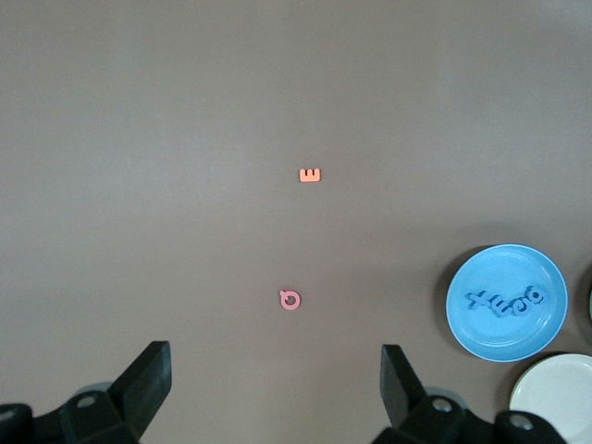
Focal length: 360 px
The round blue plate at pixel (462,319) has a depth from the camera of sixty centimetres.
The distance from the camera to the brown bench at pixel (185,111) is fifty-nine centimetres.
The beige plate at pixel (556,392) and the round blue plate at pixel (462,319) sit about twenty-one centimetres from each other.
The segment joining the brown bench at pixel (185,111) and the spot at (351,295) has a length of forty-one centimetres.
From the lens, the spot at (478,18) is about fifty-seven centimetres away.
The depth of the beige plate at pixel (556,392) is sixty-one centimetres.
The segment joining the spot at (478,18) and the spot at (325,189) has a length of thirty-seven centimetres.
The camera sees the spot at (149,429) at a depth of sixty-four centimetres.
